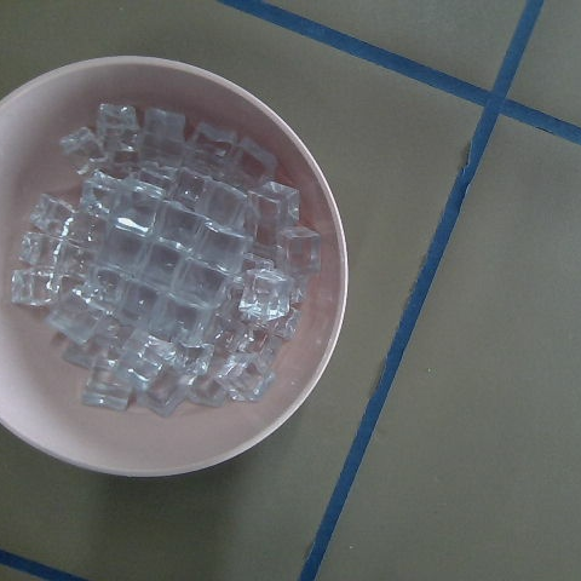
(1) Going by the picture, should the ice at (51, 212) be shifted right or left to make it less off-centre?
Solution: right
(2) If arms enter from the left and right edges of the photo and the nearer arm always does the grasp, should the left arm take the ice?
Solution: yes
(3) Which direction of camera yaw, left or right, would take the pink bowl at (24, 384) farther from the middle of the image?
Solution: right
